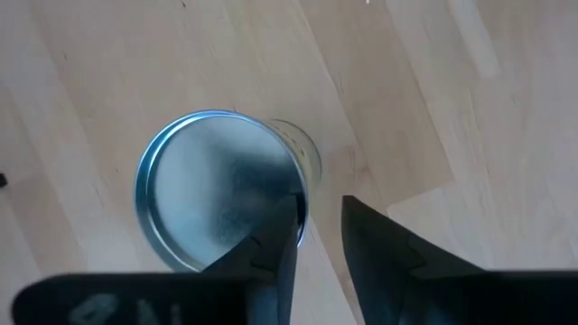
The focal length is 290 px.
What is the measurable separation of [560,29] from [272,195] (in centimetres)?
19.0

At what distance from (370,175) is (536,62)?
0.114 m

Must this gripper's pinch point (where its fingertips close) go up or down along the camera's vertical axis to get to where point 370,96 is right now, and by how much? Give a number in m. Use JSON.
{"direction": "up", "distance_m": 0.060}

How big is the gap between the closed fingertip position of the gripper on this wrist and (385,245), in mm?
43

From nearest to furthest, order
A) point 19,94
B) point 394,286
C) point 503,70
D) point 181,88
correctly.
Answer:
point 394,286, point 503,70, point 181,88, point 19,94

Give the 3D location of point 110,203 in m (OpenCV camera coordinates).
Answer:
(-0.137, 0.033, 0.225)

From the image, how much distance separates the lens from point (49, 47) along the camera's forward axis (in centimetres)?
21.8

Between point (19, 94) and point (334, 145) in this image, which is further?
point (19, 94)

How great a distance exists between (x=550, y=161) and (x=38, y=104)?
0.358m

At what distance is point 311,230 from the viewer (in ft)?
0.659

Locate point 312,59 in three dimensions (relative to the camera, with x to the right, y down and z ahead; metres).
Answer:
(0.016, -0.066, 0.188)

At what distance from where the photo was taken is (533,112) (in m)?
0.171

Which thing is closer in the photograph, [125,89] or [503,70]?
[503,70]

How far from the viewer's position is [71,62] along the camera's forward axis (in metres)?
0.217

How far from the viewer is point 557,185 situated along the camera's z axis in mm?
173

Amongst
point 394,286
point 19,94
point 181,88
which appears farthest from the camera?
point 19,94

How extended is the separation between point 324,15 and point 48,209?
26.0 cm

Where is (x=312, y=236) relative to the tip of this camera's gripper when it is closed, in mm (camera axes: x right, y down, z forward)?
(6, 34, 92)

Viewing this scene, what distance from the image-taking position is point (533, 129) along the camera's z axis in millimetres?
172

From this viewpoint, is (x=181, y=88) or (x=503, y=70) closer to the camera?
(x=503, y=70)

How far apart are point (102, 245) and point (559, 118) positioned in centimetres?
32.5

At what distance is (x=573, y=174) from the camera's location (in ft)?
0.561

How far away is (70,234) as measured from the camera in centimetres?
23.4

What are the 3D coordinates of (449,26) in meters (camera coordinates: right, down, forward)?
(0.096, -0.080, 0.173)

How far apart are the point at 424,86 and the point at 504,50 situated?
48mm

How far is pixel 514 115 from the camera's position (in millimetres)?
173

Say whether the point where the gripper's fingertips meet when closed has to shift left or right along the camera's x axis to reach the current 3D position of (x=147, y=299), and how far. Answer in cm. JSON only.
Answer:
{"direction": "left", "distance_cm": 2.7}
